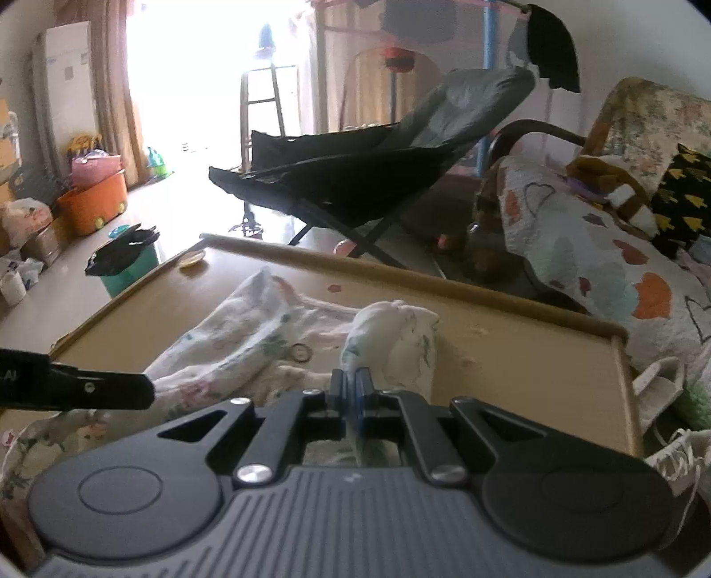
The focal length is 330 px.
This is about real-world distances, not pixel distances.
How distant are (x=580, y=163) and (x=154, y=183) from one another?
3000 millimetres

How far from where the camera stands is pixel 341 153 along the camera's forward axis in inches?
40.60

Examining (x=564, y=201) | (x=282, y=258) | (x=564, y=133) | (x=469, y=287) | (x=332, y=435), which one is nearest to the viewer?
(x=332, y=435)

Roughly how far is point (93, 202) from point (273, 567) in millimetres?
2354

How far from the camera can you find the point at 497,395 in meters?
0.20

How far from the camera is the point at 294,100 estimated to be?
218.1cm

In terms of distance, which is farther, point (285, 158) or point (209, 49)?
point (209, 49)

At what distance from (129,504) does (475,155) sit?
4.627 feet

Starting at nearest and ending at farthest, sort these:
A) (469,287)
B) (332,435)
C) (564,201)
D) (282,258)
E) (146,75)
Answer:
(332,435)
(469,287)
(282,258)
(564,201)
(146,75)

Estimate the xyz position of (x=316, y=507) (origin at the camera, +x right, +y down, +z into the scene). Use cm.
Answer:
(-0.6, 3.4, 4.6)

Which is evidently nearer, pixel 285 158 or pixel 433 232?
pixel 285 158

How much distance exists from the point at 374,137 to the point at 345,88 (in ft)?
1.07

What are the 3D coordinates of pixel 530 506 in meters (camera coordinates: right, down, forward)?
(0.030, 0.035, 0.042)

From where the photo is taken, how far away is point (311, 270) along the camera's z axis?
326 mm

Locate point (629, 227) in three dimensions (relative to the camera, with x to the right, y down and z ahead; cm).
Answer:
(72.2, -18.7, 62.0)

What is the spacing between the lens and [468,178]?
115.5cm

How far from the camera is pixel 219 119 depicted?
2.58 m

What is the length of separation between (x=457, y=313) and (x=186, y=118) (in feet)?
10.59

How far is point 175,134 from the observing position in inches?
98.56

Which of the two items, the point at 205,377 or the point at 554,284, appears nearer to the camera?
the point at 205,377

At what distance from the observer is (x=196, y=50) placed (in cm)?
210.8

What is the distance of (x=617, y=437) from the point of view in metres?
0.16

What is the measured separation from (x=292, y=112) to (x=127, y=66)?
1.62 meters
